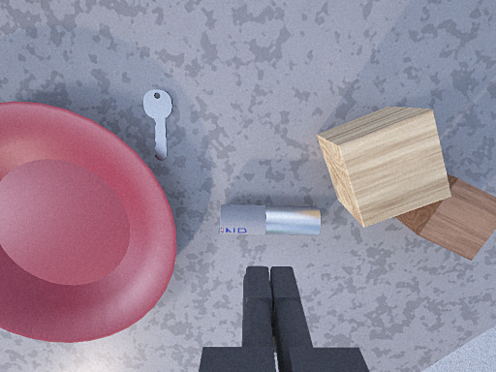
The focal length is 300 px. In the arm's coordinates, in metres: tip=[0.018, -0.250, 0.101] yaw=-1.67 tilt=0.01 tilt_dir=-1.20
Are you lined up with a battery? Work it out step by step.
Battery: at (269, 220)
Going straight down, the gripper lands at: (260, 223)
Error right in the picture ≈ 0.006 m
Error up in the picture ≈ 0.003 m
Picture right, in the arm's axes = (cos(yaw), sin(yaw)) = (cos(-1.67), sin(-1.67)) = (-0.099, -0.995)
Picture up, in the arm's axes = (-sin(yaw), cos(yaw)) = (0.995, -0.099)
Move = error right × picture right + error up × picture up = 0.006 × (-0.099, -0.995) + 0.003 × (0.995, -0.099) = (0.002, -0.006) m
Goal = tip + move = (0.018, -0.250) + (0.002, -0.006) = (0.020, -0.256) m
Distance to move = √(0.002² + (-0.006)²) = 0.006 m
Lined up (within 0.02 m)? 0.006 < 0.02, so yes
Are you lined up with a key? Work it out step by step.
Key: at (159, 115)
Going straight down, the gripper lands at: (260, 223)
Error right in the picture ≈ -0.068 m
Error up in the picture ≈ 0.072 m
Picture right, in the arm's axes = (cos(yaw), sin(yaw)) = (cos(-1.67), sin(-1.67)) = (-0.099, -0.995)
Picture up, in the arm's axes = (-sin(yaw), cos(yaw)) = (0.995, -0.099)
Move = error right × picture right + error up × picture up = -0.068 × (-0.099, -0.995) + 0.072 × (0.995, -0.099) = (0.078, 0.061) m
Goal = tip + move = (0.018, -0.250) + (0.078, 0.061) = (0.096, -0.189) m
Distance to move = √(0.078² + 0.061²) = 0.099 m
Lined up (within 0.02 m)? 0.099 ≥ 0.02, so no
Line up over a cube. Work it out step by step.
Cube: at (386, 163)
Going straight down, the gripper lands at: (260, 223)
Error right in the picture ≈ 0.066 m
Error up in the picture ≈ 0.050 m
Picture right, in the arm's axes = (cos(yaw), sin(yaw)) = (cos(-1.67), sin(-1.67)) = (-0.099, -0.995)
Picture up, in the arm's axes = (-sin(yaw), cos(yaw)) = (0.995, -0.099)
Move = error right × picture right + error up × picture up = 0.066 × (-0.099, -0.995) + 0.050 × (0.995, -0.099) = (0.043, -0.071) m
Goal = tip + move = (0.018, -0.250) + (0.043, -0.071) = (0.061, -0.321) m
Distance to move = √(0.043² + (-0.071)²) = 0.083 m
Lined up already (within 0.02 m)? 0.083 ≥ 0.02, so no
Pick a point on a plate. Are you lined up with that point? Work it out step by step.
Plate: at (77, 228)
Going straight down, the gripper lands at: (260, 223)
Error right in the picture ≈ -0.137 m
Error up in the picture ≈ -0.011 m
Picture right, in the arm's axes = (cos(yaw), sin(yaw)) = (cos(-1.67), sin(-1.67)) = (-0.099, -0.995)
Picture up, in the arm's axes = (-sin(yaw), cos(yaw)) = (0.995, -0.099)
Move = error right × picture right + error up × picture up = -0.137 × (-0.099, -0.995) + (-0.011) × (0.995, -0.099) = (0.003, 0.137) m
Goal = tip + move = (0.018, -0.250) + (0.003, 0.137) = (0.021, -0.113) m
Distance to move = √(0.003² + 0.137²) = 0.137 m
Lined up (within 0.02 m)? 0.137 ≥ 0.02, so no
